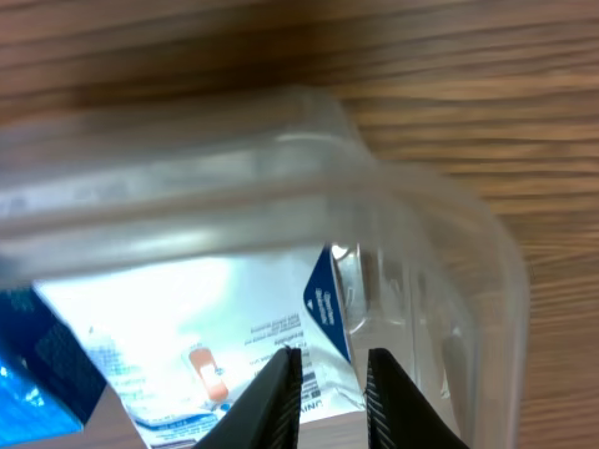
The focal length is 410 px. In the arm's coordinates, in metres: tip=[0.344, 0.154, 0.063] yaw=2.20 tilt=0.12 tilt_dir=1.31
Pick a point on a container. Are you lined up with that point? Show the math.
Container: pixel (101, 191)
Going straight down, the gripper lands at: (314, 228)
Error right in the picture ≈ -0.075 m
Error up in the picture ≈ 0.016 m
Picture right, in the arm's axes = (cos(yaw), sin(yaw)) = (cos(2.20), sin(2.20)) = (-0.589, 0.808)
Picture up, in the arm's axes = (-sin(yaw), cos(yaw)) = (-0.808, -0.589)
Move = error right × picture right + error up × picture up = -0.075 × (-0.589, 0.808) + 0.016 × (-0.808, -0.589) = (0.031, -0.070) m
Goal = tip + move = (0.344, 0.154) + (0.031, -0.070) = (0.375, 0.084) m
Distance to move = √(0.031² + (-0.070)²) = 0.077 m
Lined up (within 0.02 m)? 0.077 ≥ 0.02, so no
